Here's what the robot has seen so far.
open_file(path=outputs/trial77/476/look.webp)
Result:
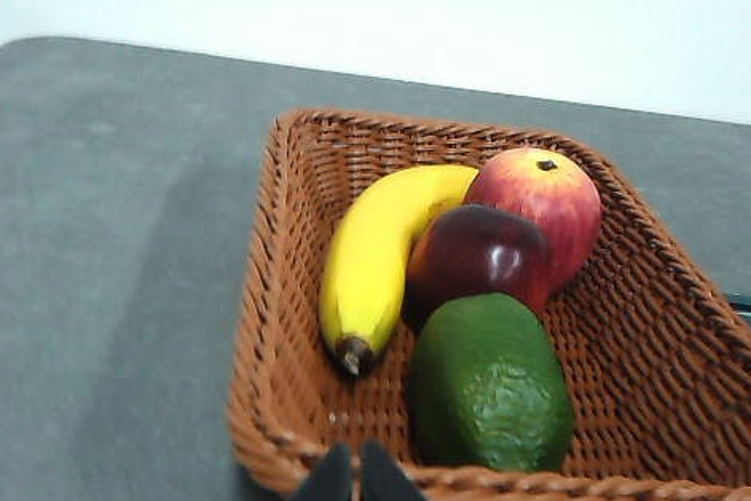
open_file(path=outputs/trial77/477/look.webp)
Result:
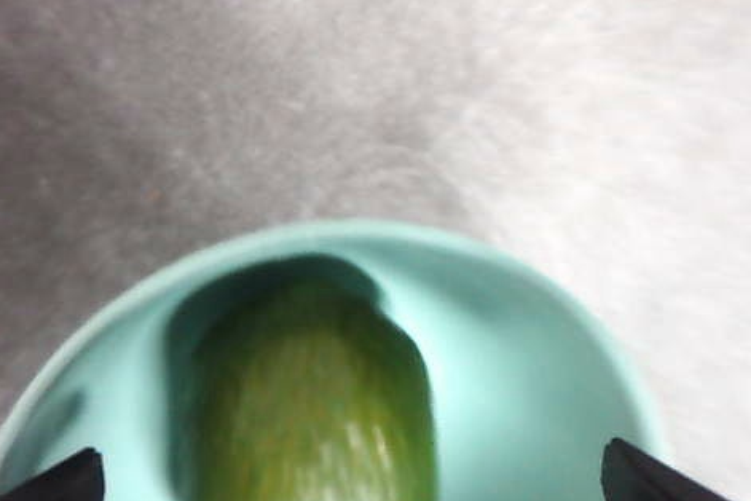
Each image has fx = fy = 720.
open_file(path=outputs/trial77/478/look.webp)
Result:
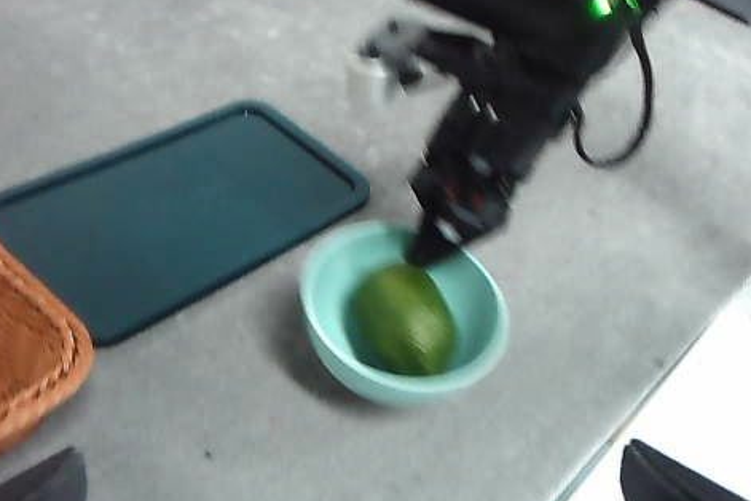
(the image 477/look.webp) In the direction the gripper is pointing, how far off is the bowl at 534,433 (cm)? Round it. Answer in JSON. {"answer_cm": 4}
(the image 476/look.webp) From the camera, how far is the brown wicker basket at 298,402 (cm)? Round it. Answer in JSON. {"answer_cm": 26}
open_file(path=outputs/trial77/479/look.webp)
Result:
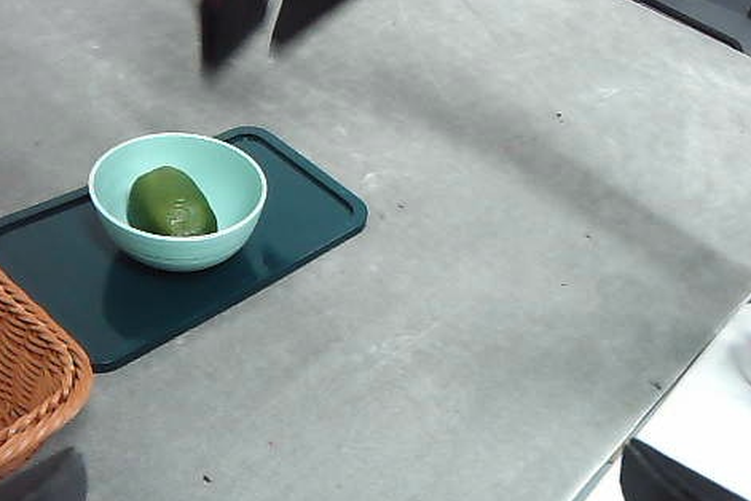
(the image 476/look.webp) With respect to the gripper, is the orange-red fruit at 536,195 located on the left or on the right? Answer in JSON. {"answer": "right"}
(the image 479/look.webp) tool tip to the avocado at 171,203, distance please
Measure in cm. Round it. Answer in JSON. {"answer_cm": 42}
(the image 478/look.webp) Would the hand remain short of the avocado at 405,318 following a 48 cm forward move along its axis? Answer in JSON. {"answer": false}
